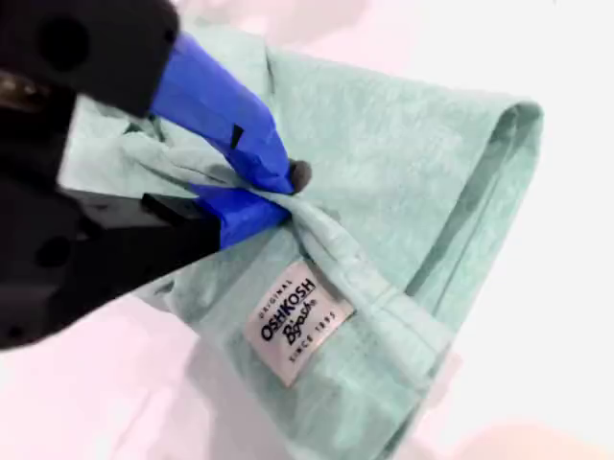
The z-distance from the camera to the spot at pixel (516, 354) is 7.4 cm.
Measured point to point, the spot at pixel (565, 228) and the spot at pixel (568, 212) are 0.3 cm apart.
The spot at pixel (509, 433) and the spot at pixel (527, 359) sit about 1.5 cm from each other.
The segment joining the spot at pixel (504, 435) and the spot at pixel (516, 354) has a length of 1.6 cm.
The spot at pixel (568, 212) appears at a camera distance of 7.1 cm.
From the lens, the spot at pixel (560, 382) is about 6.9 cm away.
